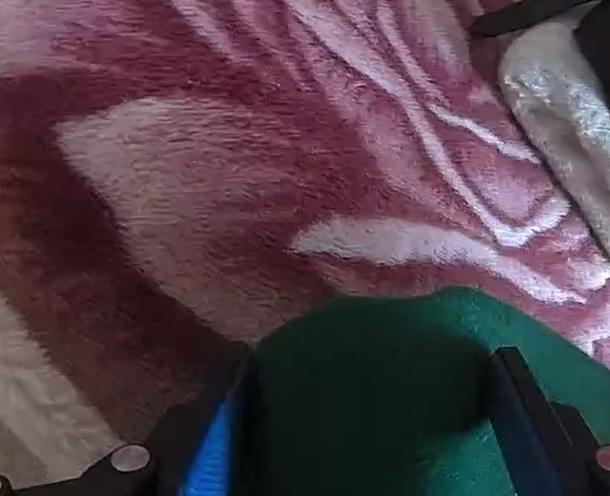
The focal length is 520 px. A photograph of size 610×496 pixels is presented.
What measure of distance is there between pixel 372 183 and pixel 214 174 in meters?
0.071

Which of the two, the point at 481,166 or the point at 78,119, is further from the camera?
the point at 481,166

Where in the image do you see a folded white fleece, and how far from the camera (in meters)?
[600,161], 0.268 meters

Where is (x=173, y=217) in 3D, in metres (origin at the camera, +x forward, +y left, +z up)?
(0.170, 0.044, 0.010)

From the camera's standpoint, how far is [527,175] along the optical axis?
0.921ft

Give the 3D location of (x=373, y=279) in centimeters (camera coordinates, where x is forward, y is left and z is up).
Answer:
(21.0, -2.8, -1.3)

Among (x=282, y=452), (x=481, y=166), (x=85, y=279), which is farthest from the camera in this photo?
(x=481, y=166)

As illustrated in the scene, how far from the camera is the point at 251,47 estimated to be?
0.649 ft

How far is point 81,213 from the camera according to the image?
154 mm

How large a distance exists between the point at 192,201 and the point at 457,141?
0.474 ft

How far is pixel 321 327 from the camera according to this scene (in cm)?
12.4

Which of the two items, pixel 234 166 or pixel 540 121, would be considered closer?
pixel 234 166

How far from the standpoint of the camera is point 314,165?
0.204 meters

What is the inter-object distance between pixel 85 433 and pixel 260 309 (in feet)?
0.242

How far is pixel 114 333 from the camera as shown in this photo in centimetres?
15.3

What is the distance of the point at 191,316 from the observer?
168mm

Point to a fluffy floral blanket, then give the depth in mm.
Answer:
(159, 51), 176 mm

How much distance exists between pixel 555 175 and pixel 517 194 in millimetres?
47

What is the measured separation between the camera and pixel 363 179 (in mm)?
216
